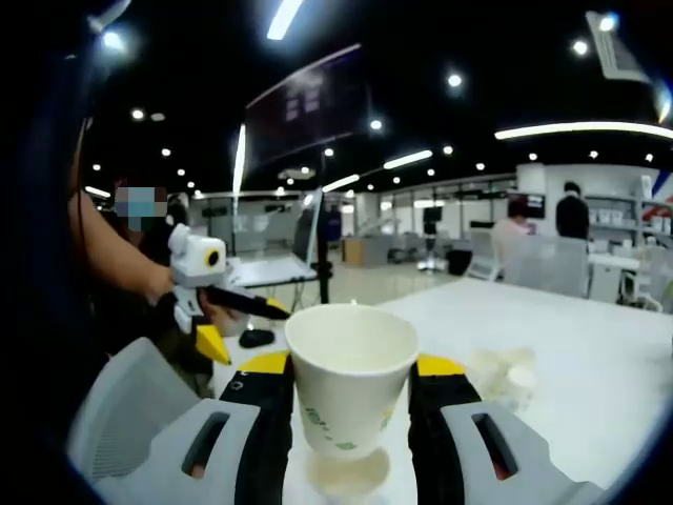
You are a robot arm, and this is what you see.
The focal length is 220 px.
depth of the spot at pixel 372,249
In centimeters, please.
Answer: 559.5 cm
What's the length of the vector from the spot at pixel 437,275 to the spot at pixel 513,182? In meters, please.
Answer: 3.164 m
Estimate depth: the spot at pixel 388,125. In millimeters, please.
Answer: 3381 mm
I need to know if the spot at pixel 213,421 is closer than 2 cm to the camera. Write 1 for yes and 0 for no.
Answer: 0
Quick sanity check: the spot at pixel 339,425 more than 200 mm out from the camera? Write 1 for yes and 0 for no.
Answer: 0
